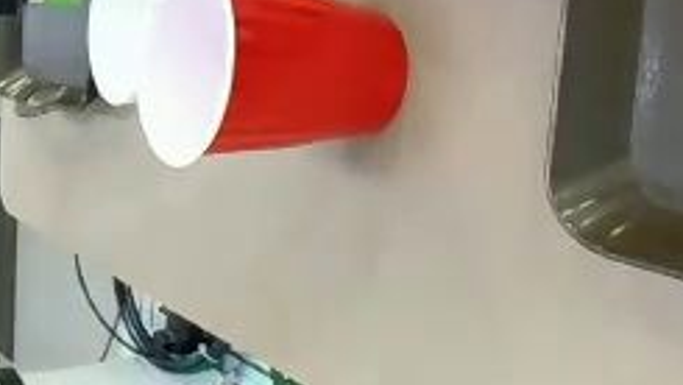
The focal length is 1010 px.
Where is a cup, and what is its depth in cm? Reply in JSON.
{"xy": [257, 59], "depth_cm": 41.5}
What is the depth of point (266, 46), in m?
0.419
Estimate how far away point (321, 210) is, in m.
0.551
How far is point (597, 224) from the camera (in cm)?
36.7
